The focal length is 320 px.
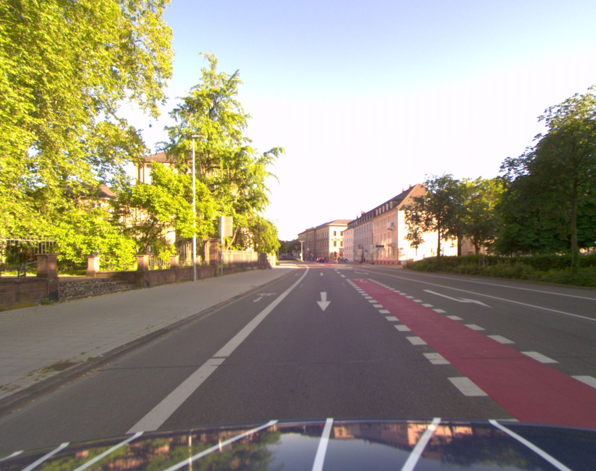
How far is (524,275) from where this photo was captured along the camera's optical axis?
1852cm

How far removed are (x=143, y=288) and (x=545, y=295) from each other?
1733cm

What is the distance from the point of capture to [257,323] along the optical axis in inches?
314

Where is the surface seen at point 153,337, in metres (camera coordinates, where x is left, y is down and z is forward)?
(2.88, 2.09, 6.67)

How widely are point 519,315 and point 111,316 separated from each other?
35.7ft

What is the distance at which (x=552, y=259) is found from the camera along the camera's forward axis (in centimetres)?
2294

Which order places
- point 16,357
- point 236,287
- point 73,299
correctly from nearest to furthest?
point 16,357, point 73,299, point 236,287

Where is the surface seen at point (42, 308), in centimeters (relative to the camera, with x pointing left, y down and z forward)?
(726, 214, 983)

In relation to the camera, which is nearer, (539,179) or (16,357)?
(16,357)

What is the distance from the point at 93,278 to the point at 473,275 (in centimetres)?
2530

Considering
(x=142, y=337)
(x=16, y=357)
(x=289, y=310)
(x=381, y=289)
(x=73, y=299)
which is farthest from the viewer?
(x=381, y=289)

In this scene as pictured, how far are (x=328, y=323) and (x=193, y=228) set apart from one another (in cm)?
1292

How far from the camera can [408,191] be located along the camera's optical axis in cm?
6890

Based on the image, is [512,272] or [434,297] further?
[512,272]

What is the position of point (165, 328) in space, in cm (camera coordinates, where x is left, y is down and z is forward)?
(298, 216, 751)

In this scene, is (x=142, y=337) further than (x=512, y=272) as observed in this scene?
No

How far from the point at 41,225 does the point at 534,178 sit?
37.8 metres

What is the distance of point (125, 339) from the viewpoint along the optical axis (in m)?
6.56

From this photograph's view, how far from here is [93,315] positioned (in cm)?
896

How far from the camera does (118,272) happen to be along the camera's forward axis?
55.3 ft

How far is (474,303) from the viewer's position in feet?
32.5

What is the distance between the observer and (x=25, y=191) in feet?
101

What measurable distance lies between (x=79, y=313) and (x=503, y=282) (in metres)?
21.5
